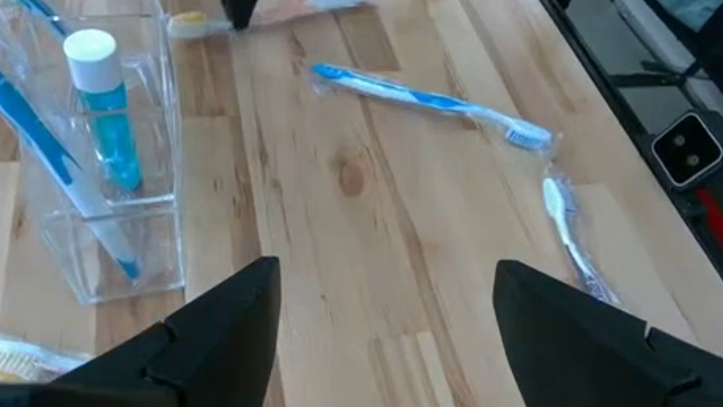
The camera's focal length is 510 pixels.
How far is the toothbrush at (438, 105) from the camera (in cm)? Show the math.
Actual size ≈ 18.7 cm
Endpoints: (315, 64), (550, 142)
Size in the image = √((550 − 315)² + (142 − 64)²) = 248 px
Distance from the camera = focal length × actual size ÷ size in the image = 510 × 18.7 ÷ 248 = 38.5 cm
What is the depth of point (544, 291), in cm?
8.8
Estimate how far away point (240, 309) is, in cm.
7.9
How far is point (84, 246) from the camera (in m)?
0.277
